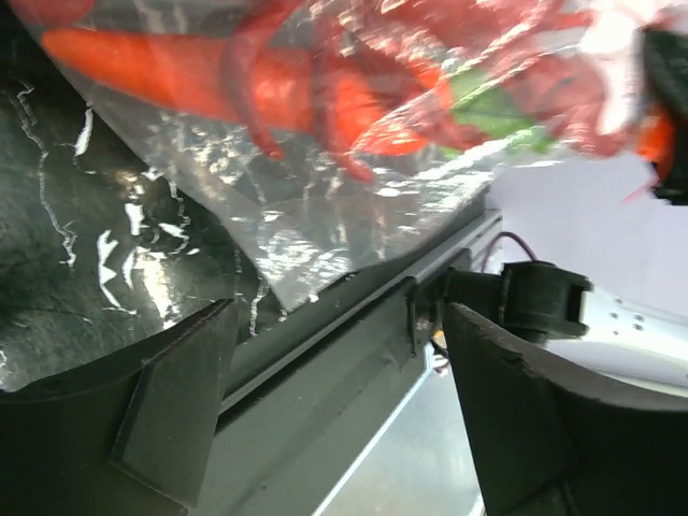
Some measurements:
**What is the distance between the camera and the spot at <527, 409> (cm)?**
8.2 cm

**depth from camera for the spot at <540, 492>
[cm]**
7.6 cm

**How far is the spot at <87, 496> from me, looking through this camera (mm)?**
69 mm

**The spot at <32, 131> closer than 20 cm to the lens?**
Yes

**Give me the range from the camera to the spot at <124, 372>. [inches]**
3.3 in

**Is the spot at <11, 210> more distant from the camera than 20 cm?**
No

